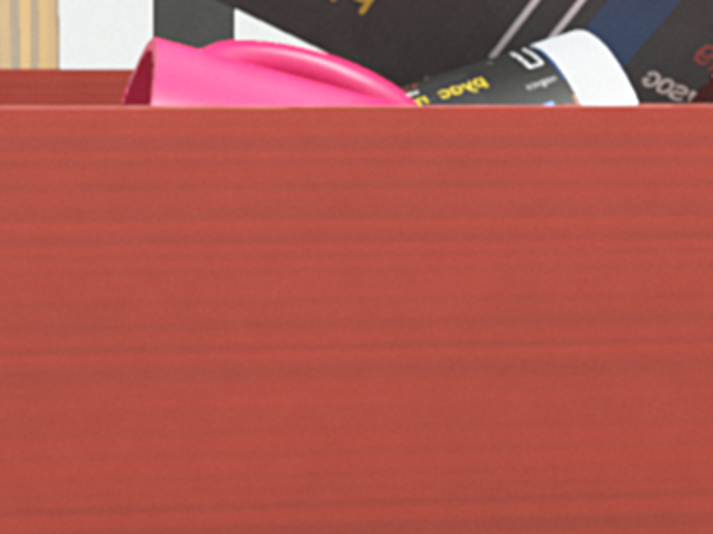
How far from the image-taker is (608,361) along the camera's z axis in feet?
1.131

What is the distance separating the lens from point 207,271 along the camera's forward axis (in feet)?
1.076

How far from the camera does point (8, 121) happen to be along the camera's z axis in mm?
318

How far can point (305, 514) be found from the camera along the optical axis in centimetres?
33.7

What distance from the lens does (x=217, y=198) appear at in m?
0.327

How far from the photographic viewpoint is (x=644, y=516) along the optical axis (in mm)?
350

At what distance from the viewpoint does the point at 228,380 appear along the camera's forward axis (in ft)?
1.086
